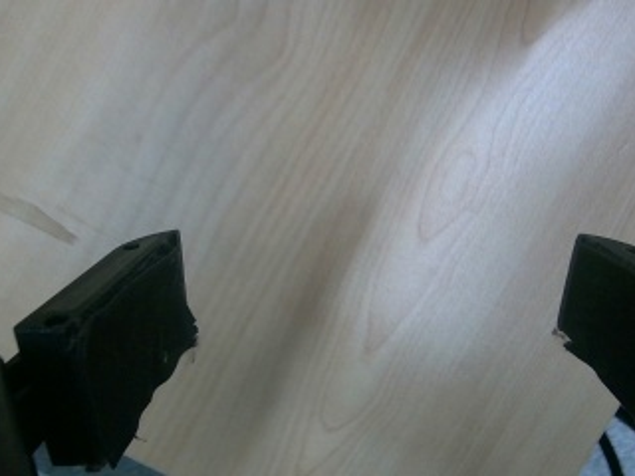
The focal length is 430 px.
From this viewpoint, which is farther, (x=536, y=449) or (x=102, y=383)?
(x=536, y=449)

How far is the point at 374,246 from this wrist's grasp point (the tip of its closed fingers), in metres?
0.082

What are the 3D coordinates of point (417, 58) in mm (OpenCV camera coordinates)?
(44, -79, 188)

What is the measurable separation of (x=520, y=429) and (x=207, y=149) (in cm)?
19.4

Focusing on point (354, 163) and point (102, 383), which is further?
point (354, 163)

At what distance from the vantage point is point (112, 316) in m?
0.069

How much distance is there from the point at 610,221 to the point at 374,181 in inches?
4.34

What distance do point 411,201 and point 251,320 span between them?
0.298 feet

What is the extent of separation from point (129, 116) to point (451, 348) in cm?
17.8

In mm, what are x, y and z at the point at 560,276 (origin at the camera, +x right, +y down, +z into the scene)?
(112, 18, 193)

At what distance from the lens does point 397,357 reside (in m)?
0.198

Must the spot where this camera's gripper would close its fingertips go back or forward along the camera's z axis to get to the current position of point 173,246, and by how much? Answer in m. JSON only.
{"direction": "back", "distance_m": 0.022}

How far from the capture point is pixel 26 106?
193 mm

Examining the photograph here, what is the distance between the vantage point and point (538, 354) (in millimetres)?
196

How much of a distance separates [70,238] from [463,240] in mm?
177

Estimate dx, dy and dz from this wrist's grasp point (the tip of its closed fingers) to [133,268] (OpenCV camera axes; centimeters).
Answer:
(-4.7, -0.2, -3.5)

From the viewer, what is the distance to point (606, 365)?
8.2cm

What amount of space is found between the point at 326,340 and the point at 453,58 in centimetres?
13.9

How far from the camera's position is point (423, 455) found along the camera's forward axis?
7.91 inches

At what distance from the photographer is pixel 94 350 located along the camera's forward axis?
0.065 metres

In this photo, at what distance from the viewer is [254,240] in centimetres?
19.5

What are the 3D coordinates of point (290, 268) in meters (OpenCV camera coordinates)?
(-0.012, 0.014, 0.196)

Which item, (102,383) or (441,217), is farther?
(441,217)

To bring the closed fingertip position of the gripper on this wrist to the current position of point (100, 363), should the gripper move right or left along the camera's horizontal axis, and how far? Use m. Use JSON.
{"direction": "left", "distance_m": 0.047}

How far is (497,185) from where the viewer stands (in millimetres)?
191
